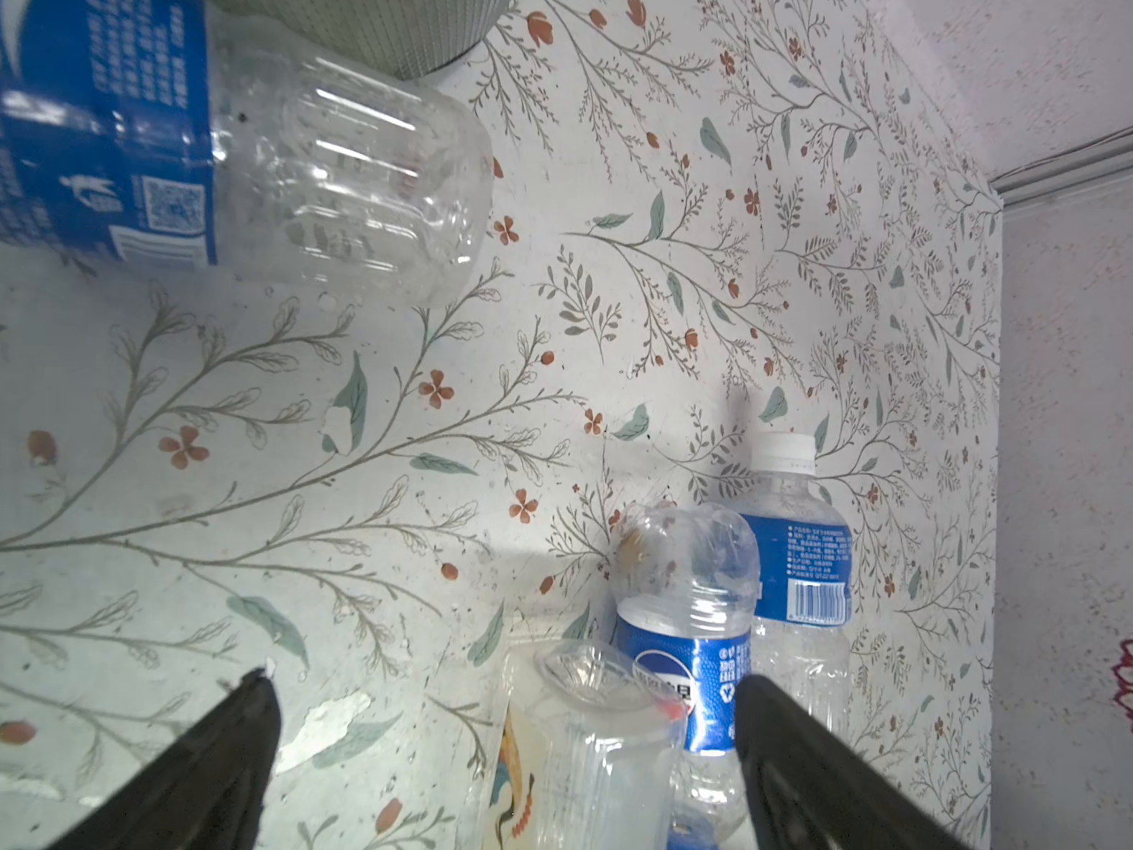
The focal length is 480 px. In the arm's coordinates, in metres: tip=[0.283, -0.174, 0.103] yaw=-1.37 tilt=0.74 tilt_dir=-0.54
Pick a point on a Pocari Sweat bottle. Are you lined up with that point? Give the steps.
Pocari Sweat bottle: pixel (147, 133)
Where the gripper would land, going straight down: (381, 588)
Gap right in the image ≈ -0.065 m
Gap up in the image ≈ 0.106 m
Image right, in the arm's axes = (cos(yaw), sin(yaw)) = (cos(-1.37), sin(-1.37)) = (0.199, -0.980)
Image up, in the arm's axes = (-sin(yaw), cos(yaw)) = (0.980, 0.199)
Move = gap right * image right + gap up * image up = -0.065 * (0.199, -0.980) + 0.106 * (0.980, 0.199) = (0.091, 0.085) m
New position = tip + move = (0.283, -0.174) + (0.091, 0.085) = (0.374, -0.089) m
Length of the move = sqrt(0.091^2 + 0.085^2) = 0.125 m
Lined up (within 0.02 m)? 0.125 >= 0.02, so no
